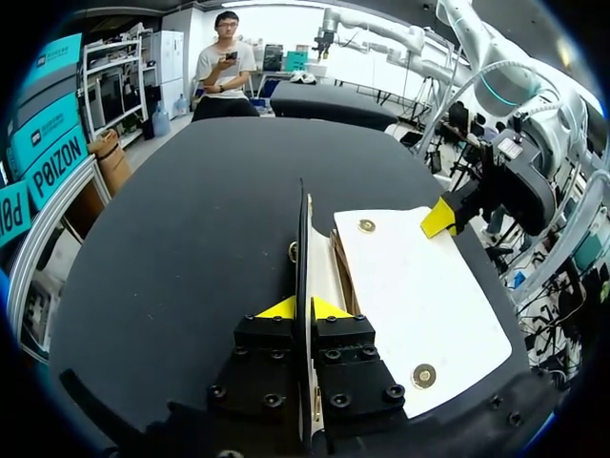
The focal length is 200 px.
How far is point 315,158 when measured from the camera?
38.4 cm

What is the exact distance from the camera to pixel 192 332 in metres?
0.142

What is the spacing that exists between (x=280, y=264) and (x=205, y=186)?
0.610 feet

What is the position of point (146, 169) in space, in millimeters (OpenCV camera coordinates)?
(-334, -121, 316)

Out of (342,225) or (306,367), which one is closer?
(306,367)

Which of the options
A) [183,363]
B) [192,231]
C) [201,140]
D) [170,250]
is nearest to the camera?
[183,363]

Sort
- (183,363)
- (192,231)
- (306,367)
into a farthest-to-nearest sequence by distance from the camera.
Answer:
(192,231) > (183,363) > (306,367)

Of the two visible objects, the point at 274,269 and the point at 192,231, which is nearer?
the point at 274,269

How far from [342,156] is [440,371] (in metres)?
0.403

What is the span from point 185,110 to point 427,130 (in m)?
4.239

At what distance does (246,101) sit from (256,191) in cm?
132.8

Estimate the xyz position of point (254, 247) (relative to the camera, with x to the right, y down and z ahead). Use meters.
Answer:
(-0.056, 0.023, 0.219)

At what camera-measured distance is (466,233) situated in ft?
0.939

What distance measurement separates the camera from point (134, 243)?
19.4 centimetres

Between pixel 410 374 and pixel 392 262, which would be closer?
pixel 410 374

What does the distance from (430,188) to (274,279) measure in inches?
14.84

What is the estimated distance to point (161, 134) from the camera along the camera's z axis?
2.448 metres

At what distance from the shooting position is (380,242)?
184 mm

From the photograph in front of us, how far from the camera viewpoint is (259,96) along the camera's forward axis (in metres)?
3.650

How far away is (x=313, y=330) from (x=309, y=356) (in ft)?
0.046

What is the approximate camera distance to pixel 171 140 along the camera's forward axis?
41.8cm

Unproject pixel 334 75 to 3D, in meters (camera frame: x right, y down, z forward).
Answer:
(0.657, -3.374, 3.563)

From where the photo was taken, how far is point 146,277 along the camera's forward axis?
16.9 cm
